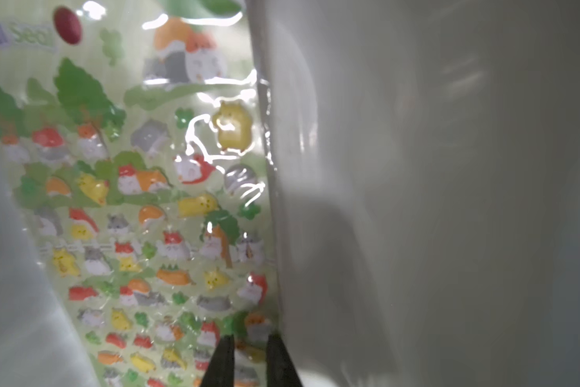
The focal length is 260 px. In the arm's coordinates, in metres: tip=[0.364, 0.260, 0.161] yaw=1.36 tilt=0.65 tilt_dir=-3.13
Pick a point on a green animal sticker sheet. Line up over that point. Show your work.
Green animal sticker sheet: pixel (141, 198)
Going straight down, the gripper lands at: (254, 351)
Offset right in the picture: about -0.028 m
Offset up in the picture: about 0.047 m
Picture right, in the arm's axes = (cos(yaw), sin(yaw)) = (cos(1.36), sin(1.36)) = (0.209, 0.978)
Picture up, in the arm's axes = (-sin(yaw), cos(yaw)) = (-0.978, 0.209)
Move = offset right * picture right + offset up * picture up = -0.028 * (0.209, 0.978) + 0.047 * (-0.978, 0.209) = (-0.052, -0.018) m
New position = tip + move = (0.364, 0.260) + (-0.052, -0.018) = (0.312, 0.242) m
Length of the move = sqrt((-0.052)^2 + (-0.018)^2) = 0.055 m
Lined up before moving (within 0.02 m)? 0.055 >= 0.02, so no
